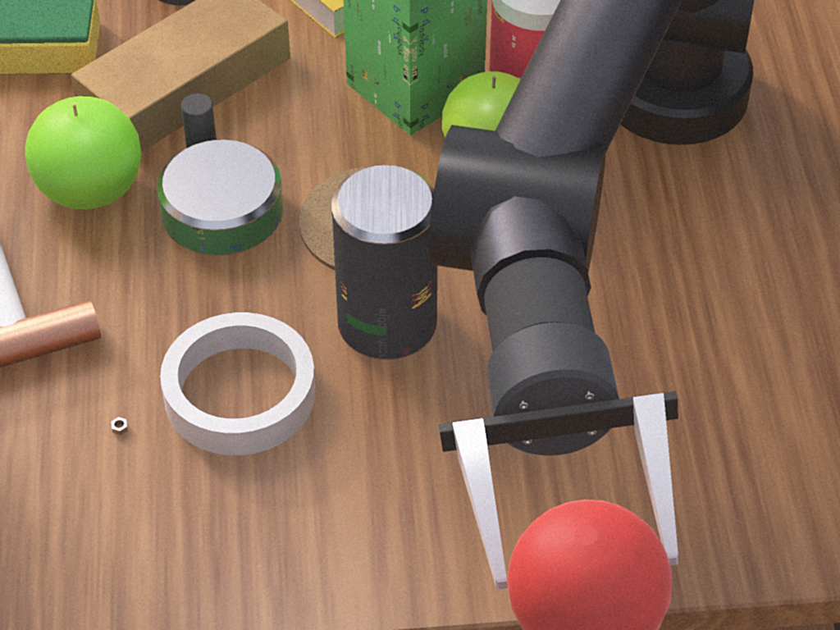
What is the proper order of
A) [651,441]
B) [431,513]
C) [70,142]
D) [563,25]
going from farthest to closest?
[70,142]
[431,513]
[563,25]
[651,441]

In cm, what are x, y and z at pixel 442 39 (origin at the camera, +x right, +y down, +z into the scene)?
(1.6, -19.3, 133.6)

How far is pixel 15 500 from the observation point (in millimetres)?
1178

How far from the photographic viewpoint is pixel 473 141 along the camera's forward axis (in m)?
1.076

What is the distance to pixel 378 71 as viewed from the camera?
1368 millimetres

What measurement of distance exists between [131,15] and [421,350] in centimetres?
40.0

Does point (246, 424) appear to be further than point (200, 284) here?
No

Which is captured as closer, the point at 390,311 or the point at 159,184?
the point at 390,311

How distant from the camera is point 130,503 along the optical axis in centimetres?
117.6

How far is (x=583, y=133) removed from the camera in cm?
107.2

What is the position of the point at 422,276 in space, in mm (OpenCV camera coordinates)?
(2, -24, 1195)

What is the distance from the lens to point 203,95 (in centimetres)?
134.1

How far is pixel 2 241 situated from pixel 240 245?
0.168 m

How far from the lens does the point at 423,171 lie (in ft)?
4.458

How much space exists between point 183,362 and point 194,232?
107 mm

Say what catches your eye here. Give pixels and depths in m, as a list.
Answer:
- nut (117, 422): 1.213 m
- can (221, 198): 1.294 m

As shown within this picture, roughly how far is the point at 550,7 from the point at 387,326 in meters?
0.265

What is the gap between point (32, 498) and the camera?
117.9 centimetres
